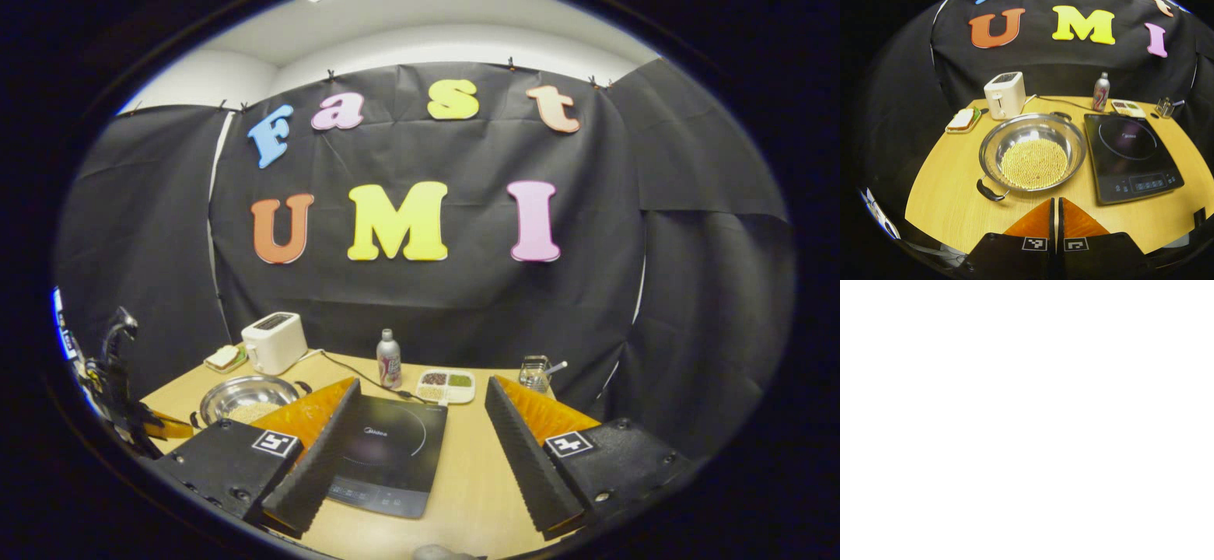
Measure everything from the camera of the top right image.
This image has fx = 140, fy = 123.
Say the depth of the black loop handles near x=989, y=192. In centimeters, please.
22.5 centimeters
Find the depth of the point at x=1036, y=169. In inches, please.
13.4 inches
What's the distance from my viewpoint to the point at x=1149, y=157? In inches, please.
9.4 inches
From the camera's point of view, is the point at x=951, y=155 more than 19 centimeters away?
Yes
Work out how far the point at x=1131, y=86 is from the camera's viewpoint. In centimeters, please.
58.6 centimeters
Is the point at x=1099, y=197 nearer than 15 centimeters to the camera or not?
No
